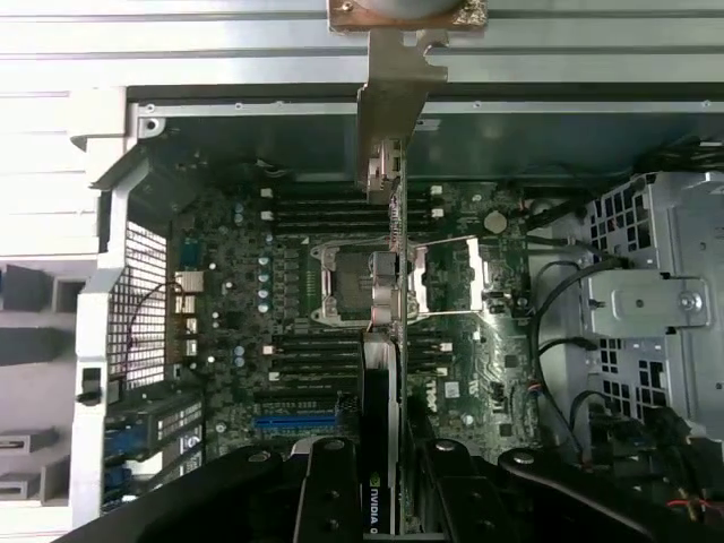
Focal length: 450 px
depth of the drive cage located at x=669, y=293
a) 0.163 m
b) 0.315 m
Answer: b
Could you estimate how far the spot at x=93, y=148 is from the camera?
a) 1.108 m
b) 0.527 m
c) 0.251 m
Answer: c
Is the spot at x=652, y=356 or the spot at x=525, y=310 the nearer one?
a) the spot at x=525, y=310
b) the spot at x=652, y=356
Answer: b
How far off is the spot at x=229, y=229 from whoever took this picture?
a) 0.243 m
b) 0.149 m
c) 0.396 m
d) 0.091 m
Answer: c
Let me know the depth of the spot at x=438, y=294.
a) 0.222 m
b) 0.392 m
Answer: b
